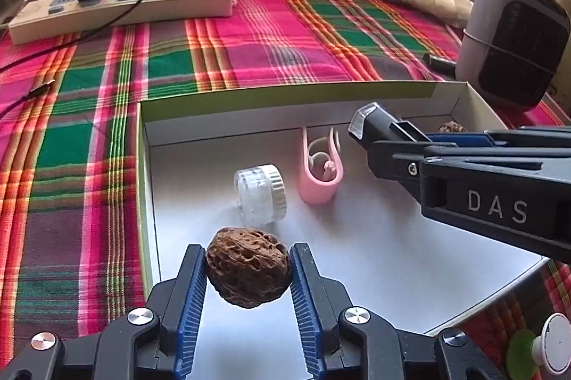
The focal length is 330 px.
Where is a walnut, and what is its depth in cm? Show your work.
Location: (247, 268)
Opposite edges: (206, 268), (290, 268)
Size in pixels = 290 - 206 = 84 px
True size: about 2.8 cm
Depth = focal length * true size / size in pixels = 330 * 2.8 / 84 = 11.0 cm
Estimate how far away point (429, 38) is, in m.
0.349
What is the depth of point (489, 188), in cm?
6.1
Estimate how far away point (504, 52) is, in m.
0.212
